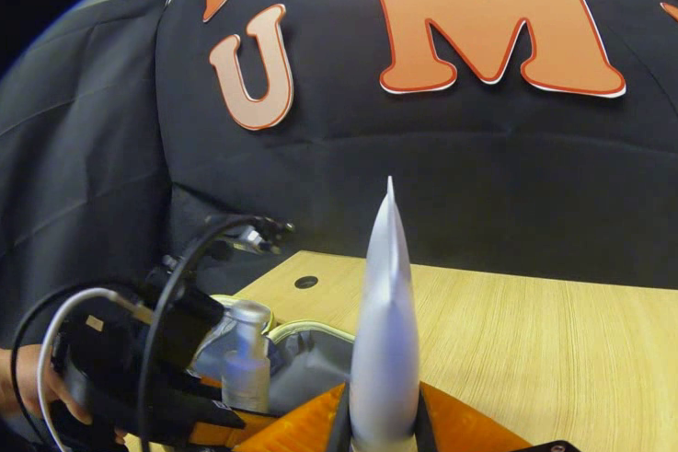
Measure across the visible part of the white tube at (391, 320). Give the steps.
Actual span: about 2.0 cm
Edge pixels: (359, 320), (415, 320)
Apparent span = 415 - 359 = 56 px
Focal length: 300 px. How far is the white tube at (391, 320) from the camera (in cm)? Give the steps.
Distance from the camera = focal length * actual span / apparent span = 300 * 2.0 / 56 = 10.7 cm
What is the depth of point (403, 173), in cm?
50.5
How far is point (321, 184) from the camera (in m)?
0.59
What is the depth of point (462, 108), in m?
0.39
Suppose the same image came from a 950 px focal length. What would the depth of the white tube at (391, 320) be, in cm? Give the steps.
Distance from the camera = focal length * actual span / apparent span = 950 * 2.0 / 56 = 33.9 cm
